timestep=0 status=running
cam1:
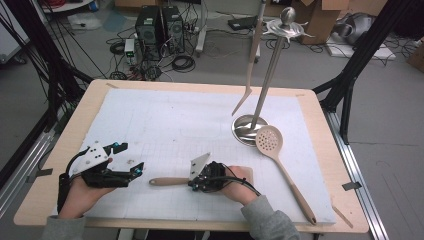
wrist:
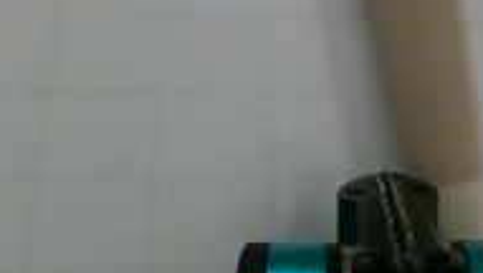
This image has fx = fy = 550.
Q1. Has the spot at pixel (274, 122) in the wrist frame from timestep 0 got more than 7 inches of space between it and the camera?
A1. no

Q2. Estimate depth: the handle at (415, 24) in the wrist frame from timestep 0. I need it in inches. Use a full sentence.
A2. Seen from the camera, the handle at (415, 24) in the wrist frame from timestep 0 lies at a depth of 5.1 inches.

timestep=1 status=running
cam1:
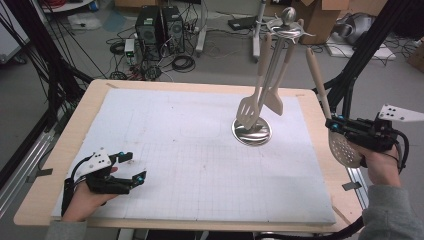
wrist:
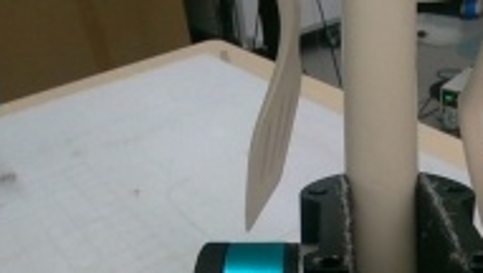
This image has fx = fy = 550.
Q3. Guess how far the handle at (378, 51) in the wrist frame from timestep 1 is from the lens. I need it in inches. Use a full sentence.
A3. From where the picture was taken, the handle at (378, 51) in the wrist frame from timestep 1 is about 4.0 inches away.

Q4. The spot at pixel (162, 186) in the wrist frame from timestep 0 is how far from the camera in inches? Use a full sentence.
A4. The z-distance from the camera to the spot at pixel (162, 186) in the wrist frame from timestep 0 is 4.6 inches.

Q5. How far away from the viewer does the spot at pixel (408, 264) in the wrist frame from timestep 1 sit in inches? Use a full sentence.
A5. The distance between the lens and the spot at pixel (408, 264) in the wrist frame from timestep 1 is 4.1 inches.

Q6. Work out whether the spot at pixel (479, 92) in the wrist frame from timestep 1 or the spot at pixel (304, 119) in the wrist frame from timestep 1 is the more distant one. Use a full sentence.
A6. Of the two, the spot at pixel (479, 92) in the wrist frame from timestep 1 and the spot at pixel (304, 119) in the wrist frame from timestep 1, the farther is the spot at pixel (304, 119) in the wrist frame from timestep 1.

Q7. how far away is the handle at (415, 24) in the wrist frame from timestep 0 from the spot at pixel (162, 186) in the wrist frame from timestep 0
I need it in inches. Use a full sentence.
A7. In the real scene, the spot at pixel (162, 186) in the wrist frame from timestep 0 and the handle at (415, 24) in the wrist frame from timestep 0 are separated by 2.7 inches, point to point.

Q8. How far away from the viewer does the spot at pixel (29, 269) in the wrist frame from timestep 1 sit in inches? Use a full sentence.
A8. From where the picture was taken, the spot at pixel (29, 269) in the wrist frame from timestep 1 is about 18.8 inches away.

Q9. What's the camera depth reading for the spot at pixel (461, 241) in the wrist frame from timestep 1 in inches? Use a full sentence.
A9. Measured from the camera, the spot at pixel (461, 241) in the wrist frame from timestep 1 is 3.0 inches away.

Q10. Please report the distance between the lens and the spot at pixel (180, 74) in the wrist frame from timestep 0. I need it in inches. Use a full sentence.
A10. The camera is separated from the spot at pixel (180, 74) in the wrist frame from timestep 0 by 5.0 inches.

